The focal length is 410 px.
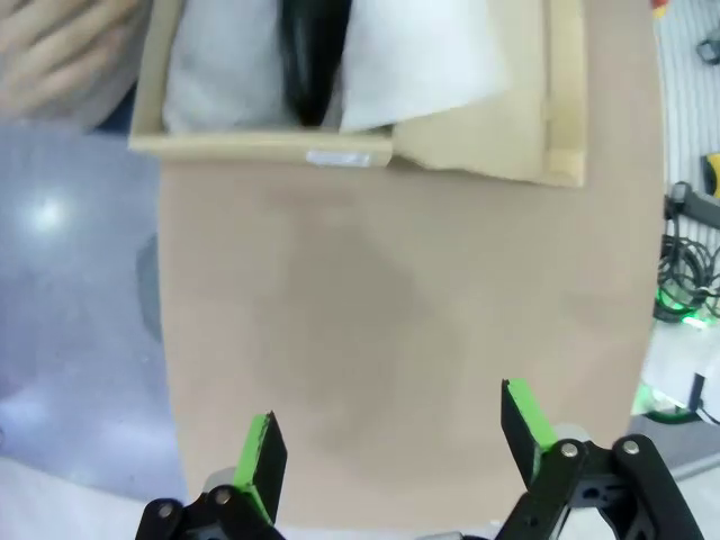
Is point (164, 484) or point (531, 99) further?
point (164, 484)

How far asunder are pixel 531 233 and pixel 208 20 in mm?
391

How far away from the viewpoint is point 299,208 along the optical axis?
40.4cm

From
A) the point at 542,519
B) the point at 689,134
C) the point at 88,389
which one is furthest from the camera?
the point at 88,389

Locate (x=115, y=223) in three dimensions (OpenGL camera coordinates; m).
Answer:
(-0.897, 0.242, -1.237)

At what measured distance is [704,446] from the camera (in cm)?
139.7

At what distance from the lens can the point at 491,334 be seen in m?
0.440

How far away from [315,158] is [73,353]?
1541 millimetres

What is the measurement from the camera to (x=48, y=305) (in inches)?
50.22

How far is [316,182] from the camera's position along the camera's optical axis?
0.400 meters

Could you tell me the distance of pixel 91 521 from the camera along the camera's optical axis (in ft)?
4.860

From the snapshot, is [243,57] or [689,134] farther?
[689,134]

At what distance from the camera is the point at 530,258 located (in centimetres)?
42.5

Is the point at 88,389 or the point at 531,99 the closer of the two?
the point at 531,99

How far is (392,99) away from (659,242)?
394 mm

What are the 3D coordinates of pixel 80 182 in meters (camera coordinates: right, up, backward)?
(-1.058, 0.400, -1.196)

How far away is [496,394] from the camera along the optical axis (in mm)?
456

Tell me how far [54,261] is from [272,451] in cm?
164.5

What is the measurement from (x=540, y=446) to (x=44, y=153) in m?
1.776

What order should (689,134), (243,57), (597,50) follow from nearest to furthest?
(243,57), (597,50), (689,134)

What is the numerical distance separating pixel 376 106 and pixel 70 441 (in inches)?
76.03

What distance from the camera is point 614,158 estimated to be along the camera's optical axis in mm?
405

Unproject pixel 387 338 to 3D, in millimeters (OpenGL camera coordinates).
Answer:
(21, -50, -435)
